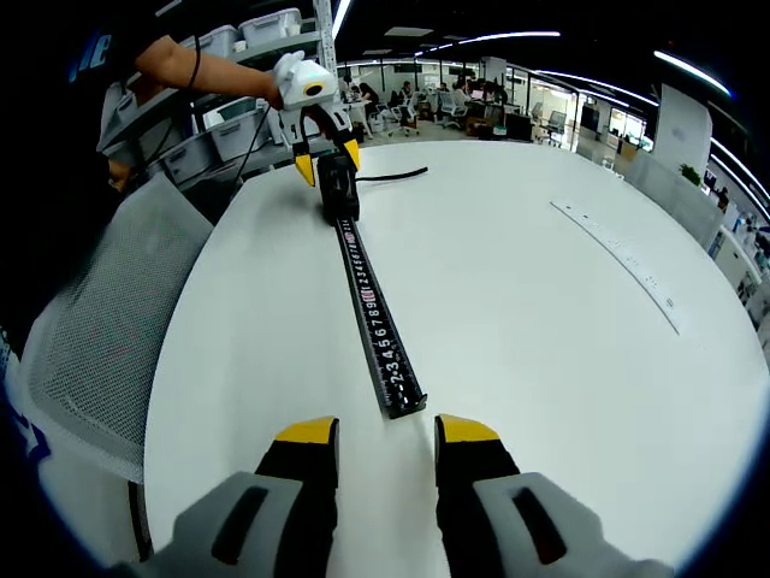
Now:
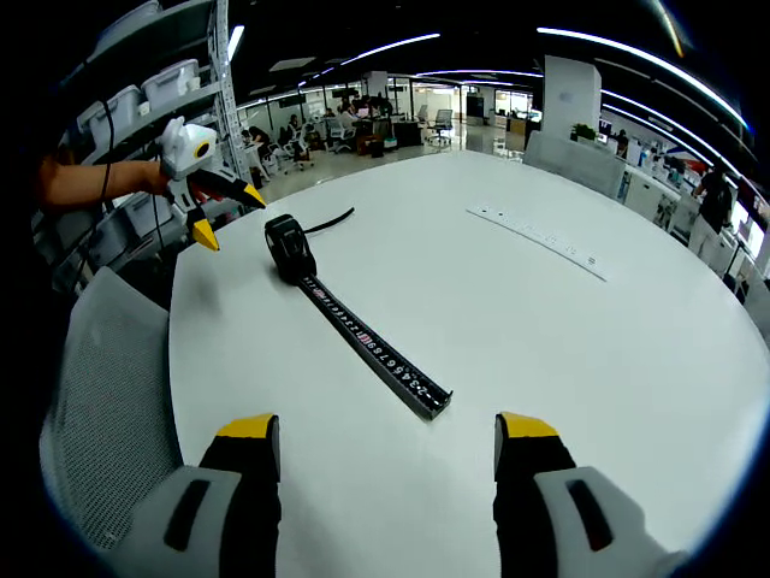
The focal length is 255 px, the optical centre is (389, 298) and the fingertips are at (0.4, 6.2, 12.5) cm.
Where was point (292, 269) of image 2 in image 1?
[334, 208]
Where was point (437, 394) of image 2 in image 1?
[410, 390]
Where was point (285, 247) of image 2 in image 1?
[330, 183]
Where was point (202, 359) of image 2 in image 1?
[220, 277]
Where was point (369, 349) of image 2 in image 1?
[365, 309]
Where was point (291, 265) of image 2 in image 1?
[332, 203]
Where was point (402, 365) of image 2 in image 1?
[391, 339]
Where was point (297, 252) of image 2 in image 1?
[340, 190]
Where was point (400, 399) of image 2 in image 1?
[370, 378]
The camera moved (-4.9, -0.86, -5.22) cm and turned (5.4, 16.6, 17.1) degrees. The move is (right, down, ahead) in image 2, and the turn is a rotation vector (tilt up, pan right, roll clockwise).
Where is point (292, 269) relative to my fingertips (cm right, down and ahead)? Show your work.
Match in image 1: (334, 208)
Lens distortion: small
Without the rotation = (334, 208) rotated by (-5.4, -16.6, -17.1) degrees = (229, 258)
Shift in x = 229 - 292 = -63 px
Pixels from centre = 229 - 389 = -160 px
Depth = (focal length · move right - pixels from centre · move ahead) / shift = (255 · (-4.9) - (-160) · (-5.22)) / (-63) = (-1249.5 - 835.2) / (-63) = -2084.7 / (-63) = 33.1 cm
Right of the camera ≈ -13.2 cm
Down from the camera ≈ -4.0 cm
From the fingertips = (right, down, depth) - fingertips = (-13.2, -4.0, 33.1) - (0.4, 6.2, 12.5) = (-13.6, -10.2, 20.6) cm
Is that point where the fingertips would close? no
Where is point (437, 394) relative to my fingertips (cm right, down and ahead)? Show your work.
Match in image 1: (410, 390)
Lens distortion: small
Without the rotation = (410, 390) rotated by (-5.4, -16.6, -17.1) degrees = (367, 419)
Shift in x = 367 - 437 = -70 px
Pixels from centre = 367 - 389 = -22 px
Depth = (focal length · move right - pixels from centre · move ahead) / shift = (255 · (-4.9) - (-22) · (-5.22)) / (-70) = (-1249.5 - 114.84) / (-70) = -1364.34 / (-70) = 19.5 cm
Right of the camera ≈ 3.9 cm
Down from the camera ≈ 7.8 cm
From the fingertips = (right, down, depth) - fingertips = (3.9, 7.8, 19.5) - (0.4, 6.2, 12.5) = (3.5, 1.6, 7.0) cm
Is that point where the fingertips would close? no
